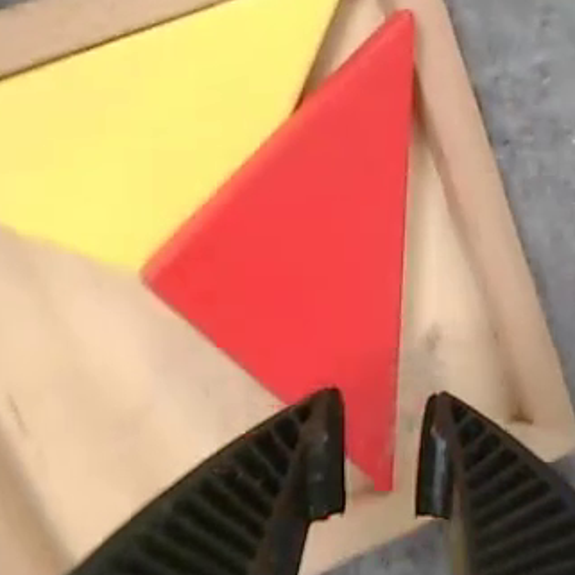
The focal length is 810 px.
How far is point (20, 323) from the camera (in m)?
0.15
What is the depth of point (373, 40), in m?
0.15
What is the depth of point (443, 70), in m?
0.16
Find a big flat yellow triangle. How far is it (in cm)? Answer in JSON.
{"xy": [119, 128], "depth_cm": 14.4}
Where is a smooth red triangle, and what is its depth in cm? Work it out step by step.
Location: (308, 255)
Endpoints: (169, 238), (405, 251)
Apparent size = √((405 - 169)² + (251 - 238)²) = 236 px
Real size ≈ 4.6 cm
Distance from the camera = focal length × real size / apparent size = 810 × 4.6 / 236 = 15.8 cm
